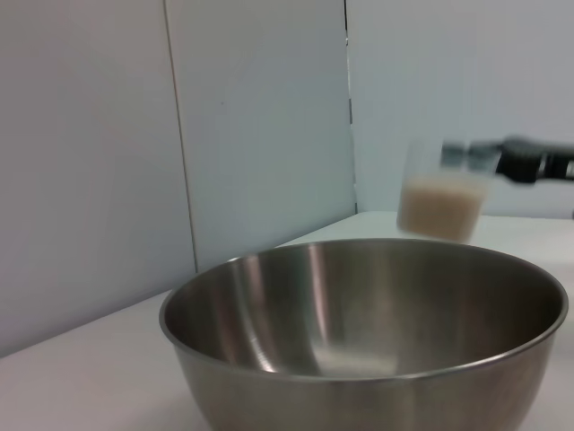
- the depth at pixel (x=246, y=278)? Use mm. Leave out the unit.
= 387
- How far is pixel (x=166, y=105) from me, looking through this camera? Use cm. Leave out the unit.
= 63.8
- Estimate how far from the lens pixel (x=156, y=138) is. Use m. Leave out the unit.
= 0.627
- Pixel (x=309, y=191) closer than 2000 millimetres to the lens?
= yes
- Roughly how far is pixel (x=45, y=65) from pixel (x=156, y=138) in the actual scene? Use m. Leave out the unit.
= 0.143
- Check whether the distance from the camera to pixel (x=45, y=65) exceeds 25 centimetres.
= yes
